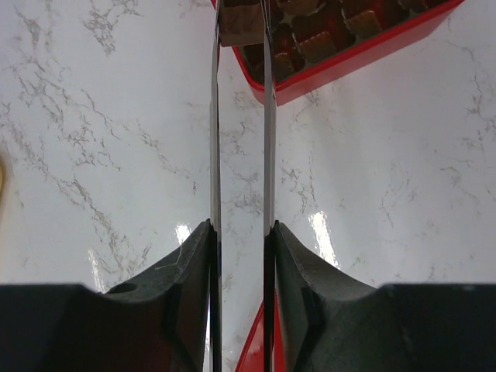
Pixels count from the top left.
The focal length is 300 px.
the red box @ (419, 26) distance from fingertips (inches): 8.6
